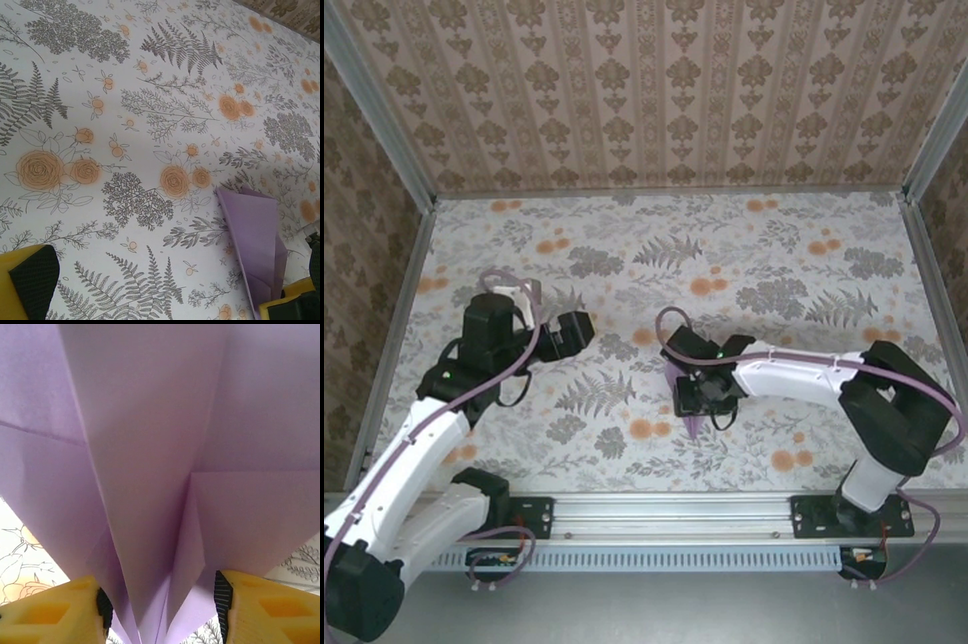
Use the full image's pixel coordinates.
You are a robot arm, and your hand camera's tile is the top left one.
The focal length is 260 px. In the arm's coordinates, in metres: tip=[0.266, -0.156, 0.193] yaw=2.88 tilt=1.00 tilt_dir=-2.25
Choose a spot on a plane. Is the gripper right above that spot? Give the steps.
Plane: pixel (256, 233)
Going straight down, the gripper lands at: (77, 269)
Error right in the picture ≈ 0.204 m
Error up in the picture ≈ 0.042 m
Picture right, in the arm's axes = (cos(yaw), sin(yaw)) = (cos(2.88), sin(2.88)) = (-0.966, 0.259)
Picture up, in the arm's axes = (-sin(yaw), cos(yaw)) = (-0.259, -0.966)
Move = error right × picture right + error up × picture up = 0.204 × (-0.966, 0.259) + 0.042 × (-0.259, -0.966) = (-0.208, 0.012) m
New position = tip + move = (0.266, -0.156) + (-0.208, 0.012) = (0.058, -0.144) m
Length of the move = √((-0.208)² + 0.012²) = 0.208 m
Lined up (within 0.02 m)? 0.208 ≥ 0.02, so no
